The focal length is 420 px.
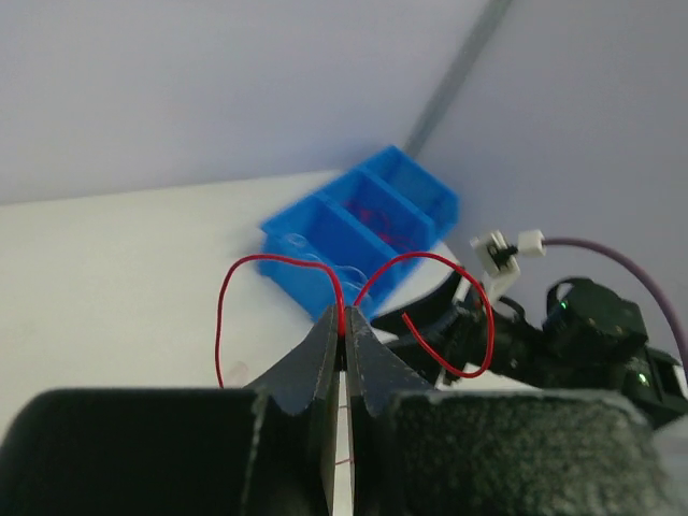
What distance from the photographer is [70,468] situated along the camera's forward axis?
30 millimetres

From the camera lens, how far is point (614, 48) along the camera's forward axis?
0.71m

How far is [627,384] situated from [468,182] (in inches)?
27.57

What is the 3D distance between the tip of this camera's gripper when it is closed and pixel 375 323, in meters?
0.35

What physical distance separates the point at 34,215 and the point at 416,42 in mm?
756

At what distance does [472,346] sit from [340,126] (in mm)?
669

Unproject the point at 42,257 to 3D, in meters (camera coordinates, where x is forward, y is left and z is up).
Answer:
(0.639, 0.466, 0.011)

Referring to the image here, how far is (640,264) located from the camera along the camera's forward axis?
0.75 metres

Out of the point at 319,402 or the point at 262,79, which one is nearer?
the point at 319,402

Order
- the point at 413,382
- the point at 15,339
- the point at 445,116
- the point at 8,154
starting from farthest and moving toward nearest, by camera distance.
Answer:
the point at 445,116 → the point at 8,154 → the point at 15,339 → the point at 413,382

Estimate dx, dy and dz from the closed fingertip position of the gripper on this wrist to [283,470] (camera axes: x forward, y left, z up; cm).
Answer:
(-10.5, 0.5, -0.5)

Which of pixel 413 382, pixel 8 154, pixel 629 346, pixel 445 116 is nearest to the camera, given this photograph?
pixel 413 382

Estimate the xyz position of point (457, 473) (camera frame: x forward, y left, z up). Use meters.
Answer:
(0.029, -0.008, -0.015)

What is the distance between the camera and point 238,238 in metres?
0.80

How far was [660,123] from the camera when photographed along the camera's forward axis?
68.2 centimetres

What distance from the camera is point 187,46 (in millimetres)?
613

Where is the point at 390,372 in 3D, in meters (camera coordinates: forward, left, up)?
(0.085, -0.009, -0.022)

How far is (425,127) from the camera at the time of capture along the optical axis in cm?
105.5

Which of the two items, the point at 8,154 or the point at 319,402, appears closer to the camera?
the point at 319,402

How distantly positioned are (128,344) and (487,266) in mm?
512

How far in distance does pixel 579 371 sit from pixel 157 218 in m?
0.69

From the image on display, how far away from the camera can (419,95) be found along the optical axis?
3.187 feet

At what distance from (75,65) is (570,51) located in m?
0.81

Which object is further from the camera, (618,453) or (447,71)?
(447,71)

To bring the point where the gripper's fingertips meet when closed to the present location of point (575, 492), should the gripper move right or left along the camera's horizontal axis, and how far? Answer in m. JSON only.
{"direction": "right", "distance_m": 0.017}

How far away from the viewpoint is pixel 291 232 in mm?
813

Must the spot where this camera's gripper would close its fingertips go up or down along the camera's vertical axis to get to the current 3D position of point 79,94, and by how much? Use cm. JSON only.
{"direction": "up", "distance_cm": 25.8}
